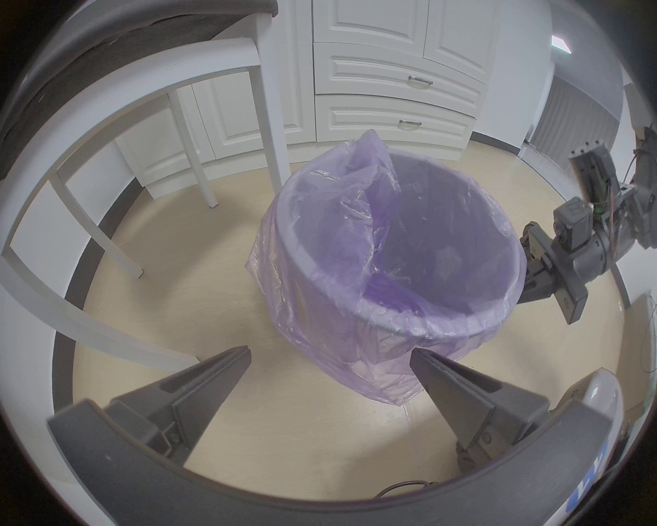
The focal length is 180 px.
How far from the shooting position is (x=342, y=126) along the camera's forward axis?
0.58 meters

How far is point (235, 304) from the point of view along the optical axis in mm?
335

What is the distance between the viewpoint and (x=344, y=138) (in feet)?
2.04

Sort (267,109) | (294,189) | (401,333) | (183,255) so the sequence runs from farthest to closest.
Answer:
1. (183,255)
2. (267,109)
3. (294,189)
4. (401,333)

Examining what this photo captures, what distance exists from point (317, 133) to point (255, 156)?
0.26m

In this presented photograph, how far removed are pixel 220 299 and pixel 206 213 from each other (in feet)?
1.11

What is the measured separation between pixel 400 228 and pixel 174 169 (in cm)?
85.0

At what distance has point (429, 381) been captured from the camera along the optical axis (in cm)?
6.8

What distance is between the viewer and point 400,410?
227 mm

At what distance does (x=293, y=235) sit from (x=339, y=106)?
676mm

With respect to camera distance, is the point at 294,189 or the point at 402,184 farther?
the point at 402,184

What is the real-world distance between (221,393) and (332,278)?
0.08 meters

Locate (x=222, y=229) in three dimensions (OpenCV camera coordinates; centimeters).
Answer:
(-30.2, -9.7, 45.9)

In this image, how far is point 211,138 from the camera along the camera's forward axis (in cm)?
49.1

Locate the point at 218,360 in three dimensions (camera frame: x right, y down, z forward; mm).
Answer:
(-52, 46, 69)

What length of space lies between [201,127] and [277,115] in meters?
0.55

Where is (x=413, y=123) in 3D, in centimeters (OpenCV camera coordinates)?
(36.1, -59.0, 58.2)

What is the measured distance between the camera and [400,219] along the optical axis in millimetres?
227

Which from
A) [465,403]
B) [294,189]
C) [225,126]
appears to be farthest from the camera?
[225,126]

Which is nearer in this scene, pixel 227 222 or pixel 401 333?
pixel 401 333

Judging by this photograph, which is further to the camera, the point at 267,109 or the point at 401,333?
the point at 267,109

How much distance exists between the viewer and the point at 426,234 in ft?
0.70

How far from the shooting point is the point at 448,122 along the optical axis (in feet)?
1.88
